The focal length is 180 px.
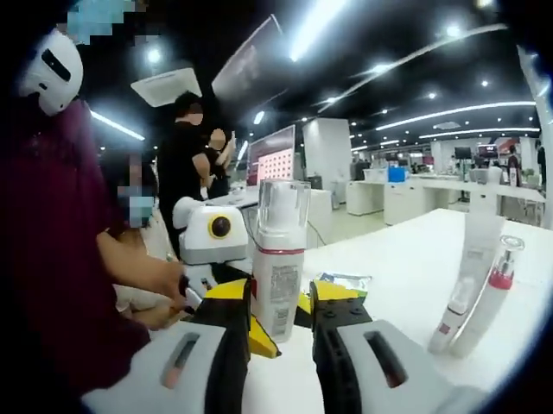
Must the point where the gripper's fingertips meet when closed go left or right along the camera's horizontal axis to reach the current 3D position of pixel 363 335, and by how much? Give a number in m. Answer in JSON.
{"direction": "right", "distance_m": 0.021}

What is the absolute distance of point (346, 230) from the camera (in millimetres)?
2668

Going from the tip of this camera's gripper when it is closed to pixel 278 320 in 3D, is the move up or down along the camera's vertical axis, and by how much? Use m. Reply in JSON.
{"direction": "down", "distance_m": 0.022}

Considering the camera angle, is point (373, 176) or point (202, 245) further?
point (373, 176)

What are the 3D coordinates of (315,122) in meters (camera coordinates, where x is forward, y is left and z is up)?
(4.564, -0.976, 2.214)

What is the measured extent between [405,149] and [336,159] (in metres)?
2.126

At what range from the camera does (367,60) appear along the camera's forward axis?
205.4cm

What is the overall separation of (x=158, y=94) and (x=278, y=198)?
3134 mm

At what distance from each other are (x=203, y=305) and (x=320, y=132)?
496.9 centimetres

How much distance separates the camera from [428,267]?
0.315 metres

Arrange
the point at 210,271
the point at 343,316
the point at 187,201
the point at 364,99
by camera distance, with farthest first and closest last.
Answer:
the point at 364,99, the point at 187,201, the point at 210,271, the point at 343,316

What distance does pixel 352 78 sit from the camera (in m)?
2.670

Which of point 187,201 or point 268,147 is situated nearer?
point 187,201

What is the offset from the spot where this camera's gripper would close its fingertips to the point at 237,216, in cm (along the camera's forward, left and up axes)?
(7.7, 6.0, 4.1)

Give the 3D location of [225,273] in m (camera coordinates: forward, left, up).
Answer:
(0.193, 0.063, -0.081)

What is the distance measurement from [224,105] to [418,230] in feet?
3.618

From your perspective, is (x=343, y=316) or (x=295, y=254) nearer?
(x=343, y=316)

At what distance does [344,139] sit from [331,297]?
517.1cm

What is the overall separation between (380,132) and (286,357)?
18.732 feet

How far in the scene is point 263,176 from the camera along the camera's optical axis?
0.794 metres

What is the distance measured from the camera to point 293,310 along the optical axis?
0.104 metres

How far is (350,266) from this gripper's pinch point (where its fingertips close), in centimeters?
35.3

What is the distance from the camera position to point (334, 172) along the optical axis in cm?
460.0

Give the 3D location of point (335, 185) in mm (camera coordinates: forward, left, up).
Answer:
(4312, -1362, 448)

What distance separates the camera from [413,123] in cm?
378.5

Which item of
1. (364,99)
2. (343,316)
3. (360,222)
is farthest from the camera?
(364,99)

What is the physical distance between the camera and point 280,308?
3.99 inches
